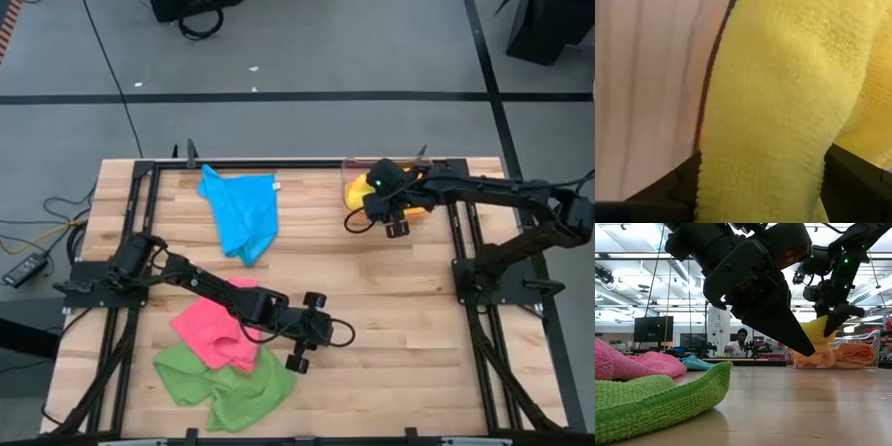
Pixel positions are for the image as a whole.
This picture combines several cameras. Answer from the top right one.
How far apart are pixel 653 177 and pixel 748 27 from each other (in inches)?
5.80

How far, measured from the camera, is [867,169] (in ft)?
0.248

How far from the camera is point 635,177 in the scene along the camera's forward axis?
0.184 meters

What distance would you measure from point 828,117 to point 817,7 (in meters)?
0.036

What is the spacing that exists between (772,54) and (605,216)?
0.197ft

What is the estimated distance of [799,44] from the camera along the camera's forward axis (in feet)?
0.260

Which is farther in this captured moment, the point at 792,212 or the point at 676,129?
the point at 676,129

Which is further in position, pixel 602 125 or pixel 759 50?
pixel 602 125

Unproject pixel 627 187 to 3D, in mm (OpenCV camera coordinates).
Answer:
(-82, 54, 183)

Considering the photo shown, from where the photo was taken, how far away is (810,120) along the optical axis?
0.079 metres

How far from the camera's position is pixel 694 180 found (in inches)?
2.75

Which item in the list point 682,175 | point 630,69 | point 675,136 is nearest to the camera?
point 682,175

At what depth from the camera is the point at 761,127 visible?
75 millimetres

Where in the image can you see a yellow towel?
[814,54]

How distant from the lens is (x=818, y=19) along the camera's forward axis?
82mm

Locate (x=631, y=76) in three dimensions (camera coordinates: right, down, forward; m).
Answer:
(-0.074, -0.023, 0.170)

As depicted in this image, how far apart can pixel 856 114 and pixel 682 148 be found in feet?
0.421

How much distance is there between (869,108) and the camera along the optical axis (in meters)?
0.112
